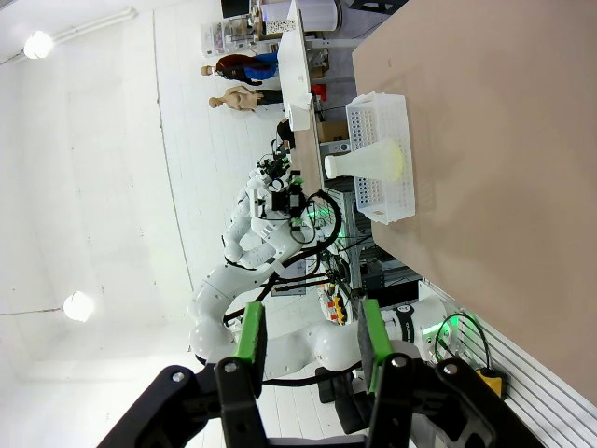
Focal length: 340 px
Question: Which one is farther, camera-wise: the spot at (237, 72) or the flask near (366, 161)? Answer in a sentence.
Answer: Comparing how far the spot at (237, 72) and the flask near (366, 161) are from the camera, the farther is the spot at (237, 72).

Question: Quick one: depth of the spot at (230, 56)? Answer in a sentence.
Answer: The spot at (230, 56) lies at roughly 12.6 feet from the camera.

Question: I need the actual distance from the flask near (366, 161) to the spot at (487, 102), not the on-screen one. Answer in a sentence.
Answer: Between the flask near (366, 161) and the spot at (487, 102), the distance is 1.4 feet.

